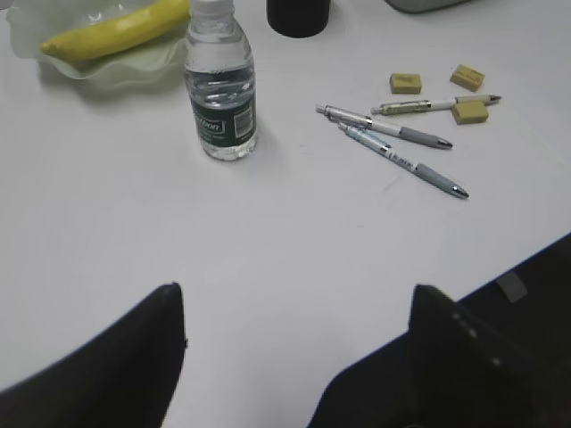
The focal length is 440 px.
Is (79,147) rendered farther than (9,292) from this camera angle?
Yes

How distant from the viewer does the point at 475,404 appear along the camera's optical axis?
8.1 cm

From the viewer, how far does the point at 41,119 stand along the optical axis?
46.2 centimetres

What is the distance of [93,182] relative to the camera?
0.425m

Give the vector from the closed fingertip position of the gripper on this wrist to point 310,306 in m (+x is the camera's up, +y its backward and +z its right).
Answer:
(-0.060, -0.247, 0.018)

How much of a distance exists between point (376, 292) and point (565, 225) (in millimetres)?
198

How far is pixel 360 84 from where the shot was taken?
0.509 meters

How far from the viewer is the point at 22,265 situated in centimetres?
37.8

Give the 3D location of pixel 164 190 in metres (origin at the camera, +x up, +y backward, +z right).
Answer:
(0.006, -0.423, -0.117)

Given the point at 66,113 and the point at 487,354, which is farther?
the point at 66,113

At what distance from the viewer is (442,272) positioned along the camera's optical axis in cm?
38.8

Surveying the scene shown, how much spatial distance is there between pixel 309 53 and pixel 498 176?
25.6cm

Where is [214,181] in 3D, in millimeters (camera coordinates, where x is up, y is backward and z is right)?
(15, -430, -70)

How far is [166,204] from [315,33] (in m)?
0.291

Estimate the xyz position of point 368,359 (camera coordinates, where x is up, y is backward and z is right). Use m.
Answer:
(-0.128, -0.346, 0.065)

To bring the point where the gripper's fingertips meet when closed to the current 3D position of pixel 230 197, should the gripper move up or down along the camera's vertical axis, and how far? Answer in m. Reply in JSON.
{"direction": "up", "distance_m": 0.031}

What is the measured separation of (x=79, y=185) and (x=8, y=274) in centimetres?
9.8

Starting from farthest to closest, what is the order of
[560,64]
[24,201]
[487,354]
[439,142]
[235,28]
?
[560,64] → [439,142] → [24,201] → [235,28] → [487,354]

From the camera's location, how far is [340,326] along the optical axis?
359 millimetres

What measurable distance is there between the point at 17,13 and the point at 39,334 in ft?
1.112

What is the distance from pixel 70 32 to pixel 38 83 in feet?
0.231

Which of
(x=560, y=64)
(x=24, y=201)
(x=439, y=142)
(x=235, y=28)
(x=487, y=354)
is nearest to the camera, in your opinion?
(x=487, y=354)

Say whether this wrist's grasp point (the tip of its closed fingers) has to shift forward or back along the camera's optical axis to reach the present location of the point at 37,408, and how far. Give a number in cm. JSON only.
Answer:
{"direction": "back", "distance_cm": 5.6}

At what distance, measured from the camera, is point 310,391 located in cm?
33.3

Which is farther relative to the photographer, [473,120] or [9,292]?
[473,120]

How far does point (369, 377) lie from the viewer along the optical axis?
0.339 m

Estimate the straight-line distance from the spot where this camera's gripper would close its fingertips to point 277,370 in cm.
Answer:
24.2
